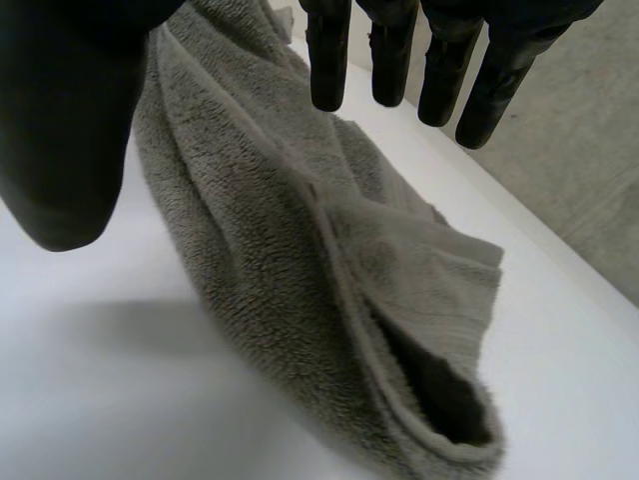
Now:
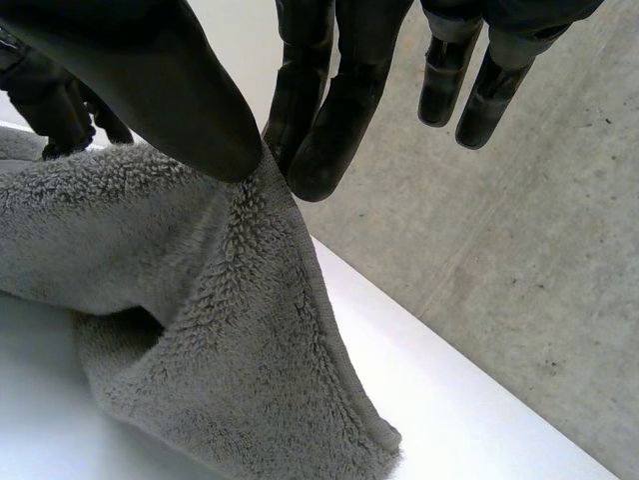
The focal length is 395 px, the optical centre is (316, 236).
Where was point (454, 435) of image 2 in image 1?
[611, 354]
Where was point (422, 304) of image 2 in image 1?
[571, 224]
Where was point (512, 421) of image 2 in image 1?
out of view
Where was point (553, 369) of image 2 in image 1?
out of view
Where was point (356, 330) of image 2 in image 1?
[501, 229]
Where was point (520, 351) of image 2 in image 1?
out of view
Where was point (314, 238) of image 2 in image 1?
[449, 139]
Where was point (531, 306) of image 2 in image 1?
out of view
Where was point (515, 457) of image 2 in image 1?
out of view
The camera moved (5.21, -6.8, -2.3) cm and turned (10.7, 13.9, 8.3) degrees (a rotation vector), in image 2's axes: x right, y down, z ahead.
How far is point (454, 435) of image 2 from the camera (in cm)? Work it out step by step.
Same point in image 1: (611, 354)
Lens distortion: small
With the camera's turn undone = (611, 354) rotated by (-10.7, -13.9, -8.3) degrees = (512, 381)
Disparity in x = 512 - 454 = 58 px
Pixels from centre = 512 - 316 = 196 px
Depth = (focal length × move right - pixels from centre × move ahead) / disparity = (395 × 5.21 - 196 × (-2.3)) / 58 = (2057.95 - (-450.8)) / 58 = 2508.75 / 58 = 43.3 cm
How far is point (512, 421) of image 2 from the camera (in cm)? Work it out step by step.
Same point in image 1: out of view, so can't triangulate
Estimated depth ≈ 52.8 cm
